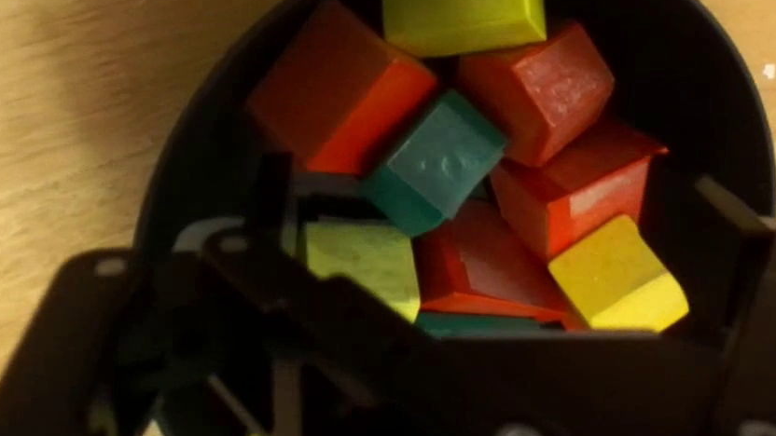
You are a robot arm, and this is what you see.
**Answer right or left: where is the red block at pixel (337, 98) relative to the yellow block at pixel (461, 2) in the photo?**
Left.

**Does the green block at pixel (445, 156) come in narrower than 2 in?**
Yes.

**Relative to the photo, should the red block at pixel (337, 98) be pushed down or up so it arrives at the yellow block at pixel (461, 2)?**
Up.

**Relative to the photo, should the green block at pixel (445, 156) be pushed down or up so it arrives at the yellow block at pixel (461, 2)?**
Up.

